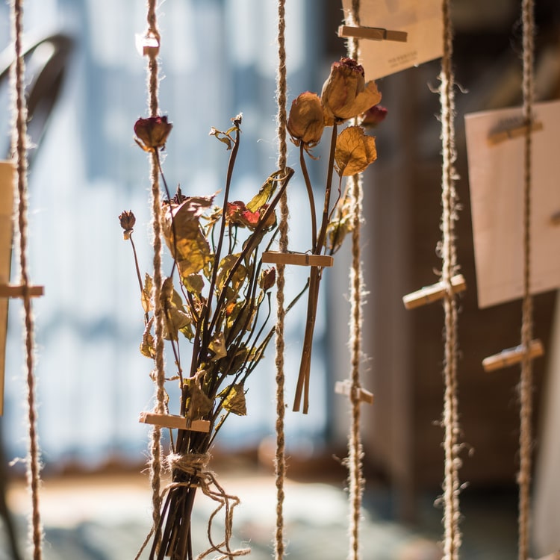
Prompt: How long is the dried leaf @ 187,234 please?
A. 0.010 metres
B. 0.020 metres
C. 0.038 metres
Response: C. 0.038 metres

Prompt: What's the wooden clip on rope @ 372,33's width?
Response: 0.007 metres

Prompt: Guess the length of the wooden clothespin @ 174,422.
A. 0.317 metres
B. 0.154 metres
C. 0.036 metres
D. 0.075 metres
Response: C. 0.036 metres

